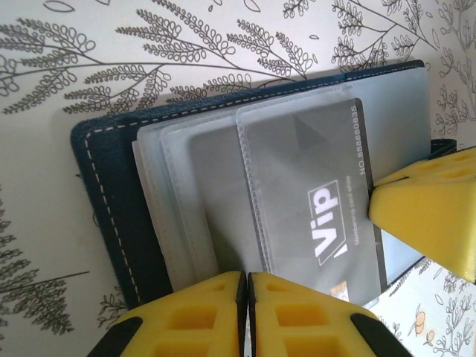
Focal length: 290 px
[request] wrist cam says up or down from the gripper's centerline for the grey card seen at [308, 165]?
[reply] up
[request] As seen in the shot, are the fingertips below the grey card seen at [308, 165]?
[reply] yes
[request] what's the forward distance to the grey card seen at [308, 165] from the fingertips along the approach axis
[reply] roughly 2.7 cm
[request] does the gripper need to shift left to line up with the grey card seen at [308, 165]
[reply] no
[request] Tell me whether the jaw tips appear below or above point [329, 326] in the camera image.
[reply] above
